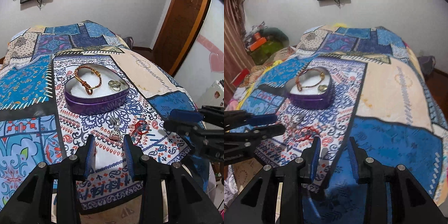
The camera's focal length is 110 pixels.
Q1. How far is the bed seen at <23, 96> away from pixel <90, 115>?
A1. 148 mm

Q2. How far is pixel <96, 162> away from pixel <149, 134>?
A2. 85 mm

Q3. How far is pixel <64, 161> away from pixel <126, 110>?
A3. 127 mm

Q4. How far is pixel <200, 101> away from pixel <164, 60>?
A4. 1182 mm

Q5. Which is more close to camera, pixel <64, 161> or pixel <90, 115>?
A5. pixel <64, 161>

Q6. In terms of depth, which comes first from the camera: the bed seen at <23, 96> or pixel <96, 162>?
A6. pixel <96, 162>

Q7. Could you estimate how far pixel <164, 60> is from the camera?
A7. 1613 mm

